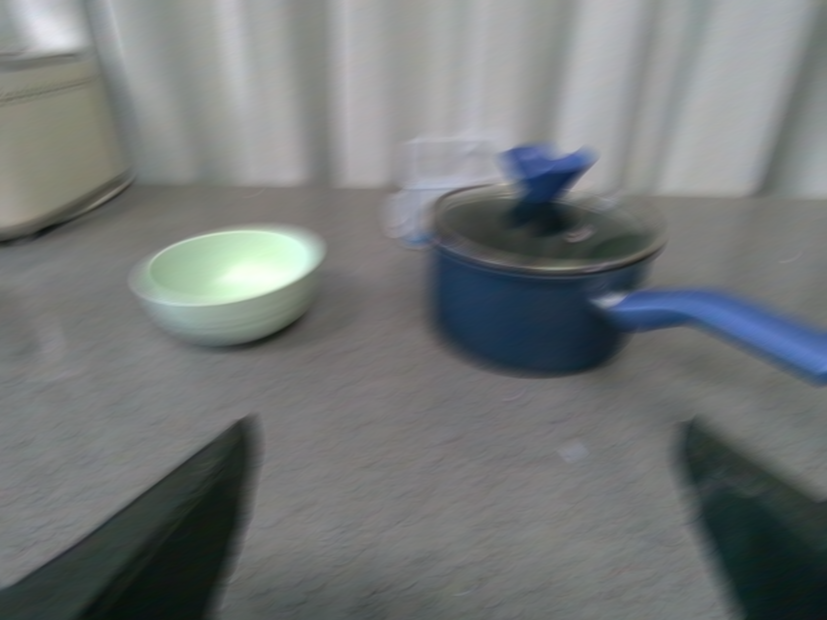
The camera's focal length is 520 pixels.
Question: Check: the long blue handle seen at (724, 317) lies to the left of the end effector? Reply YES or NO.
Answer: NO

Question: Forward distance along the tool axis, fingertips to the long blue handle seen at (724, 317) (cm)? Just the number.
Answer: 15.0

